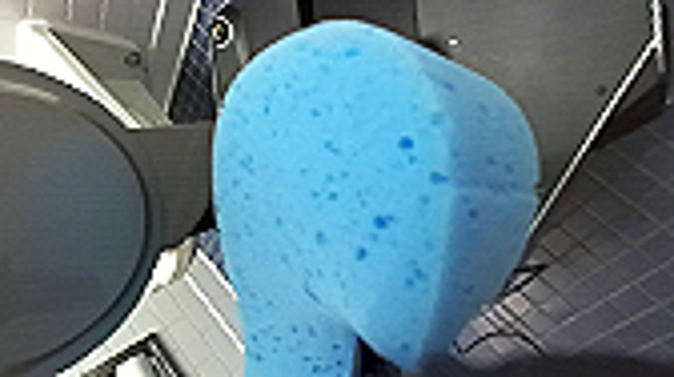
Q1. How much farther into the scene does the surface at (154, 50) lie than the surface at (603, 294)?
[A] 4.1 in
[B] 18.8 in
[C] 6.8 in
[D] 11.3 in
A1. B

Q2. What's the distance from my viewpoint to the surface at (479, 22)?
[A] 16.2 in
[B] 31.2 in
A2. A

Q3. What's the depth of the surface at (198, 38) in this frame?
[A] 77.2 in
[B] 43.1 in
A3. B

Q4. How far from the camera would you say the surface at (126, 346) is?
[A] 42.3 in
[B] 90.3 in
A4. A

